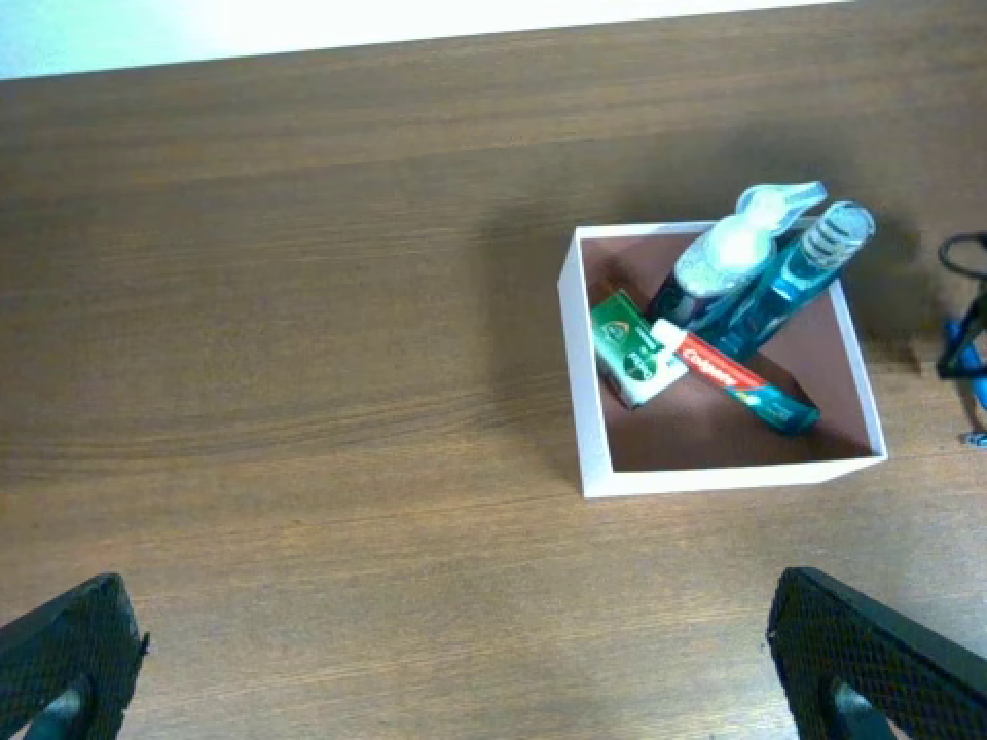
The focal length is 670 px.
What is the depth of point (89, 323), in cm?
58.0
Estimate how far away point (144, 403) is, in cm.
55.6
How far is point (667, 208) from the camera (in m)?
0.62
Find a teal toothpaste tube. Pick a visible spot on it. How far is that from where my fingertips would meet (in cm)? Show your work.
Where the fingertips would meet: pixel (458, 607), depth ~ 9.5 cm
Teal toothpaste tube: pixel (792, 418), depth ~ 52.7 cm
Forward = object depth - fingertip depth = 52.7 - 9.5 = 43.2 cm
Right of the fingertips ~ 26.1 cm
Down from the fingertips ~ 0.4 cm
Straight-line distance = sqrt(forward**2 + right**2 + down**2) = sqrt(43.2**2 + 26.1**2 + 0.4**2) = 50.5 cm
